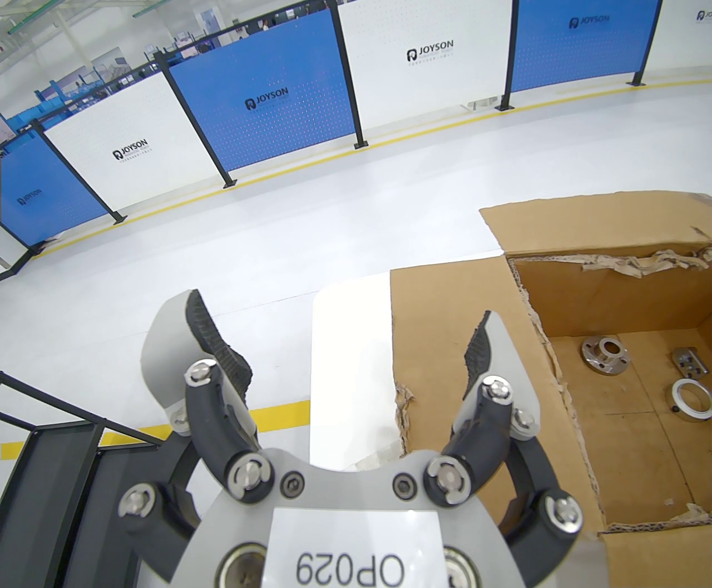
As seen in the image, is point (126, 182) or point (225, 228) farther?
point (126, 182)

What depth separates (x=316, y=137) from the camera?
257.5cm

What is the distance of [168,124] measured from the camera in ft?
7.734

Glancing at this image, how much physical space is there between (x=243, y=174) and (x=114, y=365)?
2.136 meters

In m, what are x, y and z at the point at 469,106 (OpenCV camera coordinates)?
(1.290, -1.966, 2.627)

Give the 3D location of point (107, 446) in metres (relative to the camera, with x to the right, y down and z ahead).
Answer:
(-1.127, 0.700, 1.185)

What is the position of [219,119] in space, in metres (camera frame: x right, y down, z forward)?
(-1.150, -1.657, 2.383)

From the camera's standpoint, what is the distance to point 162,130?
238.8cm

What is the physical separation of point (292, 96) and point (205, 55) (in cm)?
75.6

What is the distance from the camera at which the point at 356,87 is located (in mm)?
2309

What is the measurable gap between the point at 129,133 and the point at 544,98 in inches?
160.44

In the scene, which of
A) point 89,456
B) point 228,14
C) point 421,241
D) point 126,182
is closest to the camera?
point 89,456

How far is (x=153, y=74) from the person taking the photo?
82.13 inches

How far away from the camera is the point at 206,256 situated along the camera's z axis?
1962mm

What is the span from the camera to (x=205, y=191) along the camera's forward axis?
9.154 feet

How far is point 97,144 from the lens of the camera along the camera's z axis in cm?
238.6

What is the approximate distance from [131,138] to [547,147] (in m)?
3.635

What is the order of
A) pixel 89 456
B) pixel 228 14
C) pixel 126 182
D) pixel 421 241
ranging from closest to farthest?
pixel 89 456
pixel 421 241
pixel 228 14
pixel 126 182

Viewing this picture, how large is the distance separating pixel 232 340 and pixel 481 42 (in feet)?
10.157

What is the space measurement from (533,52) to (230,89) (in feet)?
8.969

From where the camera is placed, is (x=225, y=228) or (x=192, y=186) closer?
(x=225, y=228)

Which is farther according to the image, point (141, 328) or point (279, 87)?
point (279, 87)

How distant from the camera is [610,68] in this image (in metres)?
2.258
